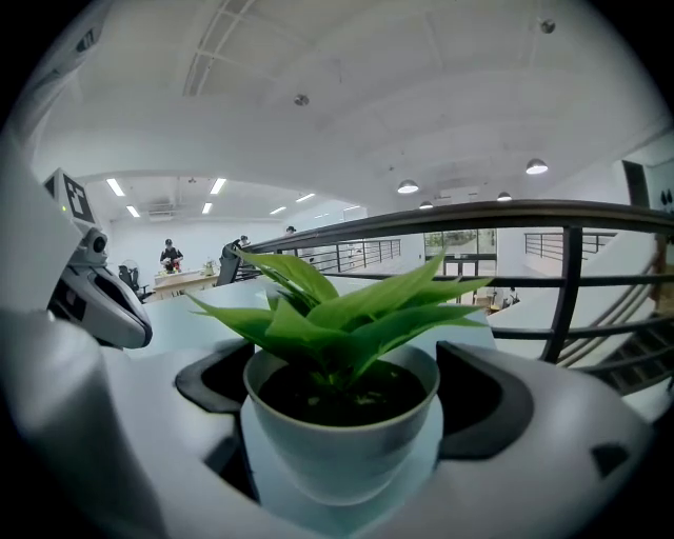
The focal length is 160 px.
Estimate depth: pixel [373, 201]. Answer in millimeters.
5431
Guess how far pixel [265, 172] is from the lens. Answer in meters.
2.413
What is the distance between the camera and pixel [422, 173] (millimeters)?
4729
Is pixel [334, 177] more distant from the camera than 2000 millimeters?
yes
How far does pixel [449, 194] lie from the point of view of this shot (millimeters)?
5037
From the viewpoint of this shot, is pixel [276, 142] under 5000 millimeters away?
yes
